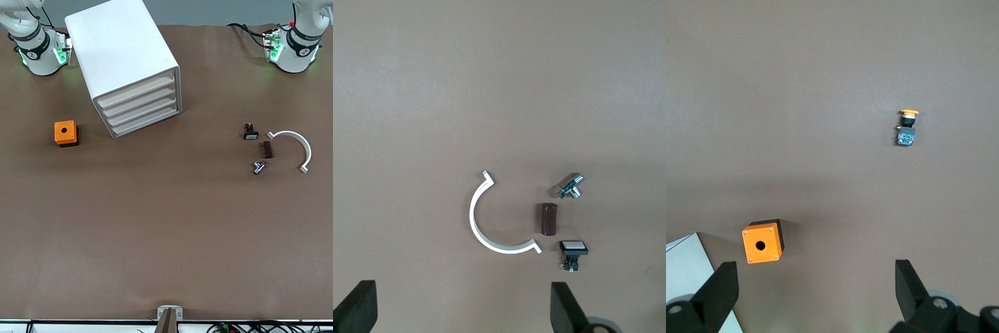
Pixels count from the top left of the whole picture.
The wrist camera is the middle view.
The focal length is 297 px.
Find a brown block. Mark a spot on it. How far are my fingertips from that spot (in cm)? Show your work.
Where the fingertips would meet: pixel (463, 298), depth: about 16.4 cm
Brown block: pixel (548, 218), depth: about 58.3 cm
Ahead = object depth - fingertip depth = 58.3 - 16.4 = 41.9 cm
Right of the fingertips: about 14.2 cm
Down from the fingertips: about 0.1 cm
Distance = sqrt(ahead^2 + right^2 + down^2) = sqrt(41.9^2 + 14.2^2 + 0.1^2) = 44.2 cm
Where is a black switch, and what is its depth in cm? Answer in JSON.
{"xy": [572, 251], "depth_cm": 58.9}
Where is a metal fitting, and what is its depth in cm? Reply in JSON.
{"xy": [570, 185], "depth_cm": 57.6}
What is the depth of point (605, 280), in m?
0.639
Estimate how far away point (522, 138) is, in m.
0.573
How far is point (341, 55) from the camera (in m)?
0.540
